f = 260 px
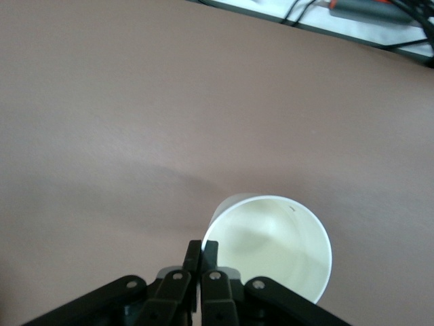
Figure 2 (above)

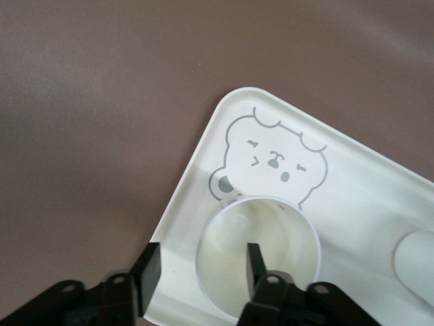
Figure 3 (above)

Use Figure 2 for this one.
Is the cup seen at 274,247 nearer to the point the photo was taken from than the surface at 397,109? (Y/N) Y
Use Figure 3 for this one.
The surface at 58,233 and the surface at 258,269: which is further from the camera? The surface at 58,233 sits farther back.
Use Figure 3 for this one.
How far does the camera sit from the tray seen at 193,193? That's 22.9 cm.
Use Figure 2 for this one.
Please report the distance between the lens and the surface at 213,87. 30.2 cm.
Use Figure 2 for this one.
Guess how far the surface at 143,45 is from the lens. Looks like 30.2 cm.
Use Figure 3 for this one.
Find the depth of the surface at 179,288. About 22.6 cm.
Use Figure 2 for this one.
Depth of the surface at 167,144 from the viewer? It's roughly 29.9 cm from the lens.
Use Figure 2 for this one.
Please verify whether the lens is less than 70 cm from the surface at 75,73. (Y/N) Y
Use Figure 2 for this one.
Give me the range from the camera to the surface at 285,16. It's about 30.6 cm away.
